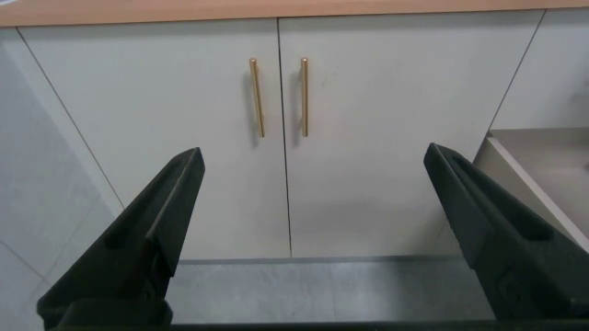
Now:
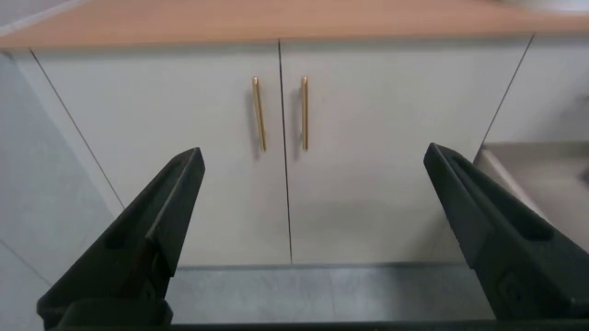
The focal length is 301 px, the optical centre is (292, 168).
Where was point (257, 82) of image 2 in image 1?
[254, 64]
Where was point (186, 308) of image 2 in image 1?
[184, 303]
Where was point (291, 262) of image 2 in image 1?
[290, 256]
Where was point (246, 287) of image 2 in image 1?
[244, 281]
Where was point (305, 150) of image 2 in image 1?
[304, 138]
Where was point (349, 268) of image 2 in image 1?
[349, 263]
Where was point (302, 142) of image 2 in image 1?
[301, 130]
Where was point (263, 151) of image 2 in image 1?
[261, 138]
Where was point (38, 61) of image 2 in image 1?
[26, 41]
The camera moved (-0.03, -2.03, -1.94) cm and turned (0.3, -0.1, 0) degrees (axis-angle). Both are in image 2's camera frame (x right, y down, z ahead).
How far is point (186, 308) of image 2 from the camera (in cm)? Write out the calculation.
In image 1: (184, 303)
Lens distortion: small
With the camera's turn undone = (184, 303) rotated by (-0.3, 0.1, 0) degrees = (184, 305)
Parallax in y = 305 - 308 = -3 px, too small to triangulate
Depth: about 88.5 cm
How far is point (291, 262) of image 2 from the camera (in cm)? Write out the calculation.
In image 1: (290, 256)
Lens distortion: small
With the camera's turn undone = (290, 256) rotated by (-0.3, 0.1, 0) degrees = (291, 258)
Parallax in y = 258 - 262 = -4 px, too small to triangulate
Depth: about 86.5 cm
